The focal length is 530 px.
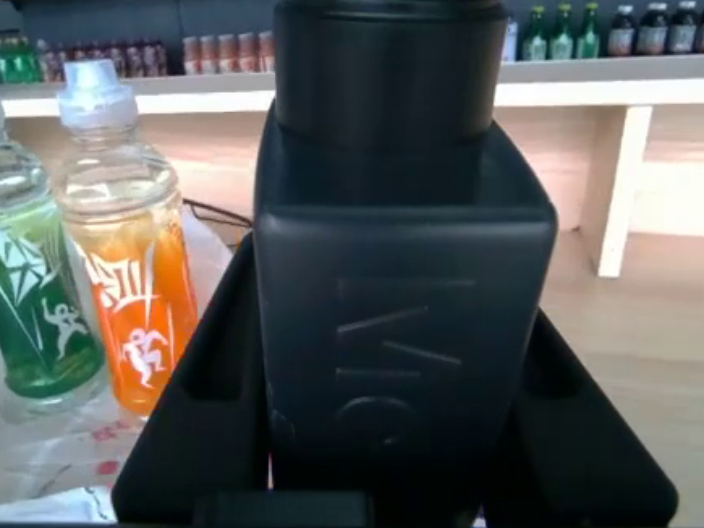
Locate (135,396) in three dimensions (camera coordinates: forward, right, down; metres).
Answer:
(0.323, -0.136, 0.083)

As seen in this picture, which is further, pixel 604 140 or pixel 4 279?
pixel 604 140

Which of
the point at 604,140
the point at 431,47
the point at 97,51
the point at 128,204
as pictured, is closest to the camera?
the point at 431,47

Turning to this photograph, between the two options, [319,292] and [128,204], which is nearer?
[319,292]

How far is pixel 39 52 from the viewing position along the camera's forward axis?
178.4 cm

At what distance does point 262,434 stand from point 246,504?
1.8cm

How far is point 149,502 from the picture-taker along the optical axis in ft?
0.205

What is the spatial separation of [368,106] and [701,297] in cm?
49.6

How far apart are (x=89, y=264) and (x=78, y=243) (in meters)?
0.014

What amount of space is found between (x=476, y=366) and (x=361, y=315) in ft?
0.056

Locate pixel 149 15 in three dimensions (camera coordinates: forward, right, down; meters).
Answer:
(1.892, -0.749, -0.919)

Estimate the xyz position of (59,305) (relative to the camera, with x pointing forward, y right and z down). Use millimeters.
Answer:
(335, -193, 27)

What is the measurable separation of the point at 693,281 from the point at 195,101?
0.486 meters

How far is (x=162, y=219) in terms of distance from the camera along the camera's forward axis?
28.6 cm

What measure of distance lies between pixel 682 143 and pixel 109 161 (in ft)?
1.654

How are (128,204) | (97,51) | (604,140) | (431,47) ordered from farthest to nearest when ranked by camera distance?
(97,51) > (604,140) > (128,204) > (431,47)

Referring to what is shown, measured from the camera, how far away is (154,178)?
278mm

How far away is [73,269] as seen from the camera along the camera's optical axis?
1.154 feet

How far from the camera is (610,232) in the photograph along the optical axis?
47.8 centimetres

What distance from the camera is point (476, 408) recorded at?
0.072 m

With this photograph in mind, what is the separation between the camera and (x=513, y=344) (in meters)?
0.067

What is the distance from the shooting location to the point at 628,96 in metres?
0.415

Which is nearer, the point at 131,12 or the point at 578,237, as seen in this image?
the point at 578,237
